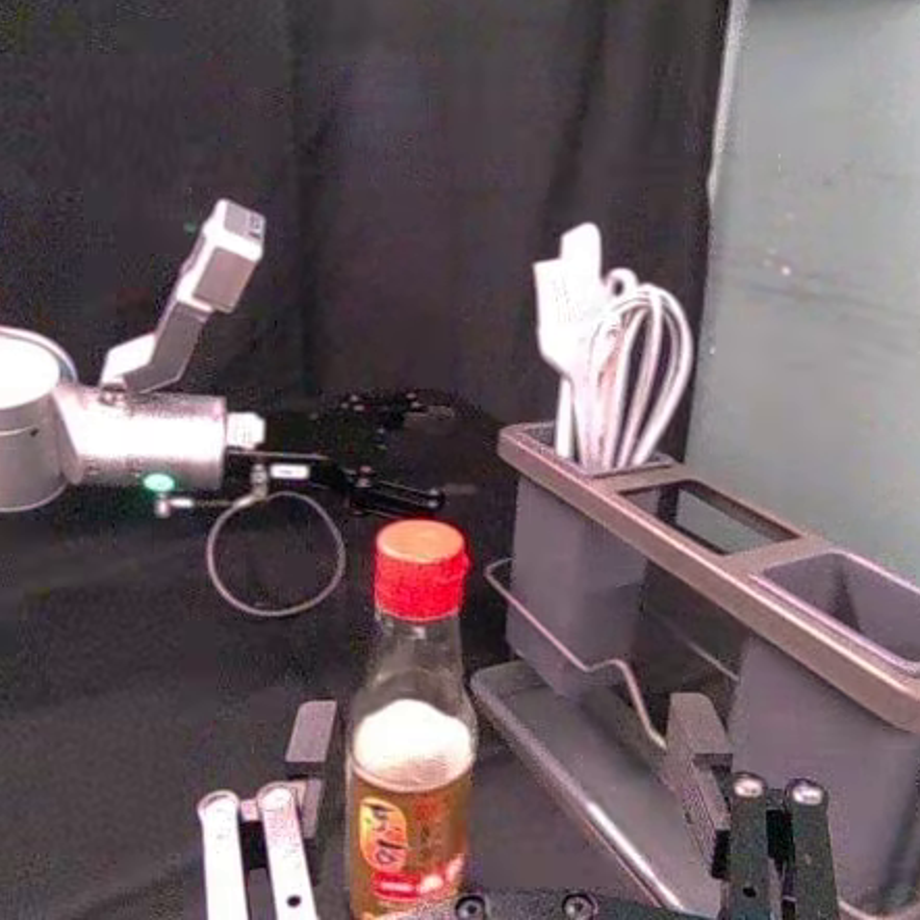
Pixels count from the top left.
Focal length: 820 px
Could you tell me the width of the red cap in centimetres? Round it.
It measures about 3 centimetres.
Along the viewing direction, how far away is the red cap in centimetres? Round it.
Somewhere near 26 centimetres.
